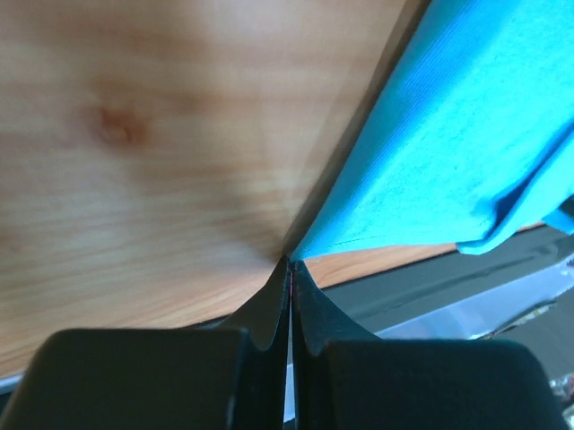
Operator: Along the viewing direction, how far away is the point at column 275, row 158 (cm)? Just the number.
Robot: 9.9
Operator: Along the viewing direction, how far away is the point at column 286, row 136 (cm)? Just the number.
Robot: 9.4
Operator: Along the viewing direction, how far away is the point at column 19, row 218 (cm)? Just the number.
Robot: 8.2
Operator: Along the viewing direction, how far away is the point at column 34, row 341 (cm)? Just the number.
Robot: 12.5
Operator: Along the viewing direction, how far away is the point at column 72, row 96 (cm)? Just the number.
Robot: 6.5
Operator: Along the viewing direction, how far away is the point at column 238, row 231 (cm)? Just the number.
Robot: 12.0
